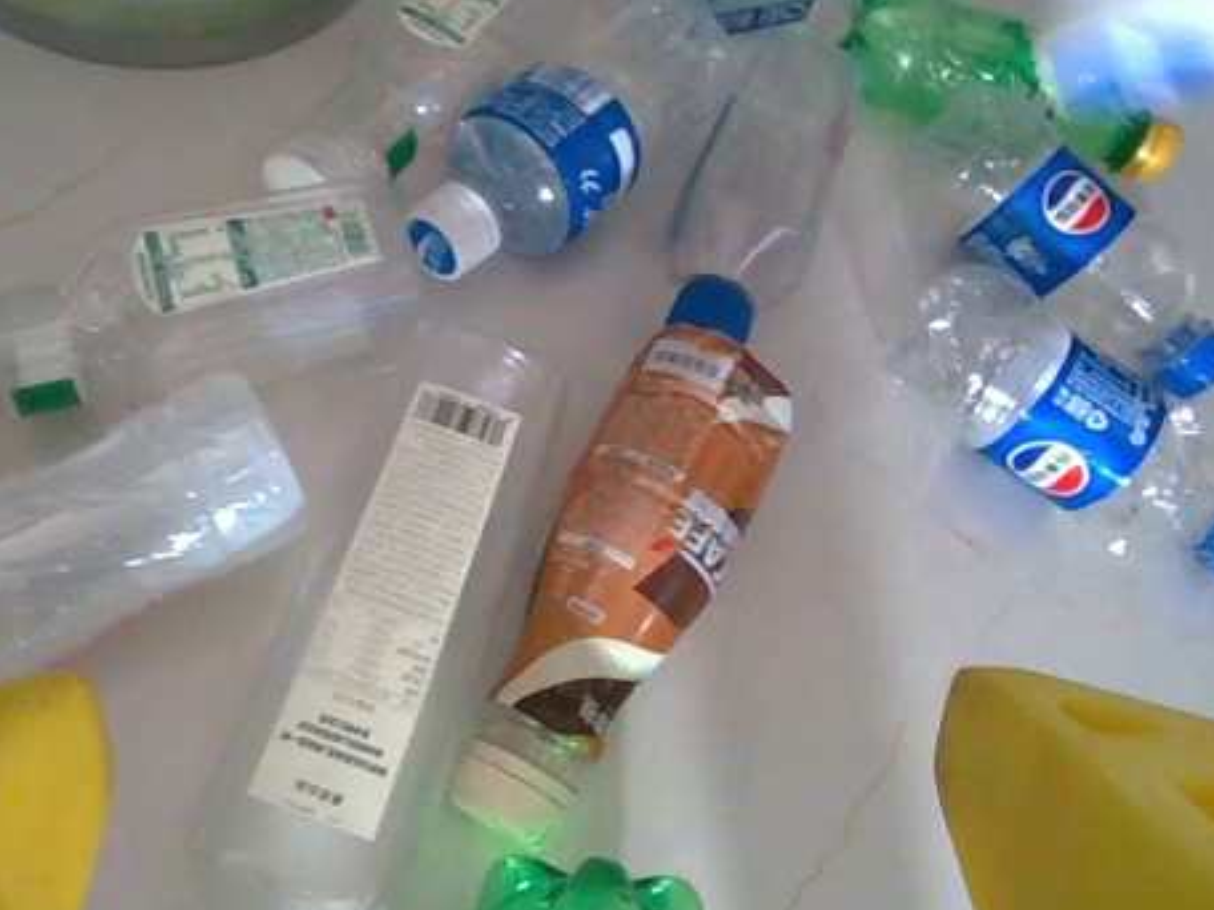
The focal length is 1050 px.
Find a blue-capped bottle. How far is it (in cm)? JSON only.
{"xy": [544, 152], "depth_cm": 37.6}
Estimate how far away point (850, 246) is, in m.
0.46
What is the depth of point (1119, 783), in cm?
6.9
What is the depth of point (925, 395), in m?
0.41
